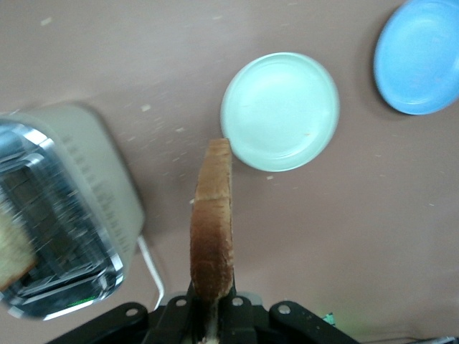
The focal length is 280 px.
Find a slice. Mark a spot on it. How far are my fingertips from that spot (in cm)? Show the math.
Where the fingertips would meet: at (214, 280), depth ≈ 16.4 cm
Slice: at (211, 229), depth ≈ 12.4 cm
Forward = object depth - fingertip depth = 12.4 - 16.4 = -4.0 cm
Right of the fingertips ≈ 0.1 cm
Down from the fingertips ≈ -3.8 cm
Distance = sqrt(forward^2 + right^2 + down^2) = sqrt((-4.0)^2 + 0.1^2 + (-3.8)^2) = 5.5 cm
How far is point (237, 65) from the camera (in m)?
0.453
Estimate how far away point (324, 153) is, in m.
0.526
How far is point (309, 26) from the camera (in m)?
0.448
